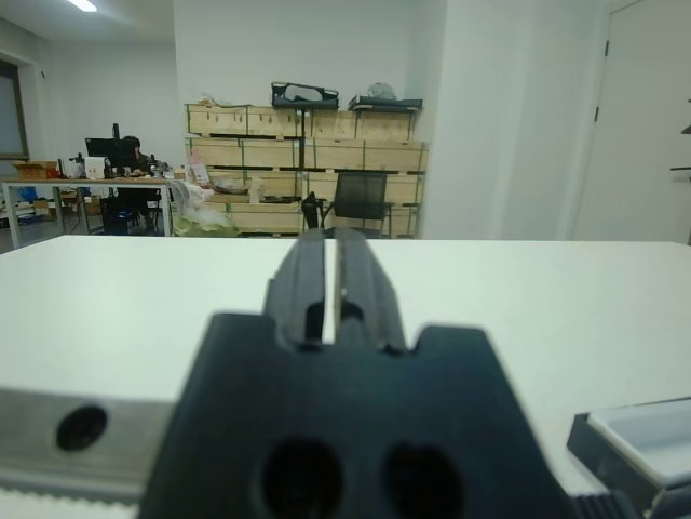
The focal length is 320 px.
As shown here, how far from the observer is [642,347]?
0.272 metres

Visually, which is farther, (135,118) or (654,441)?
(135,118)

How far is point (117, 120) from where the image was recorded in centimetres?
359.0

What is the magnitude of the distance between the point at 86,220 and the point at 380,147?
9.256 feet

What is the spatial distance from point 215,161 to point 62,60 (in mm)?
2483

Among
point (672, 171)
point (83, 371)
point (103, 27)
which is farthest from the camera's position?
point (103, 27)

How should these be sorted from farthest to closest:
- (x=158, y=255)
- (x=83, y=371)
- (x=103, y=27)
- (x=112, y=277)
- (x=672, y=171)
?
(x=103, y=27) → (x=672, y=171) → (x=158, y=255) → (x=112, y=277) → (x=83, y=371)

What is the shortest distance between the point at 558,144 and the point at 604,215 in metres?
0.719

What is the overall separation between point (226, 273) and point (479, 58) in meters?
3.027

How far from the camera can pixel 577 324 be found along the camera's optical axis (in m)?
0.315

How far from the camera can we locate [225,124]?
2.718 meters

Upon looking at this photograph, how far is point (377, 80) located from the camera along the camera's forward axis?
9.828 ft

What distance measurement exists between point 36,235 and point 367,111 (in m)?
3.238

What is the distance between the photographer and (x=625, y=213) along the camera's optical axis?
246.8 cm

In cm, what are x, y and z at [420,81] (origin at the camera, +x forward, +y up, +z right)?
(283.9, 160.3, 83.8)

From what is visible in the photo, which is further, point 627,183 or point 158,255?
point 627,183

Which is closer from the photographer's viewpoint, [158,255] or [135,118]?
[158,255]

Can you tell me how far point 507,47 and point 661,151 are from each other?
1380 millimetres

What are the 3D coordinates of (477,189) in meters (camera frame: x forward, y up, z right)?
(2.821, 0.634, 1.339)

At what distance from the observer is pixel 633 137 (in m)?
2.404

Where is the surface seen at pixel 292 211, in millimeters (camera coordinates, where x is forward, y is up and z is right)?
(2790, 438, -302)

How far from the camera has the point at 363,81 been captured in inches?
117.69

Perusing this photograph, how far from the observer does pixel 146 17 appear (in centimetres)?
326.4
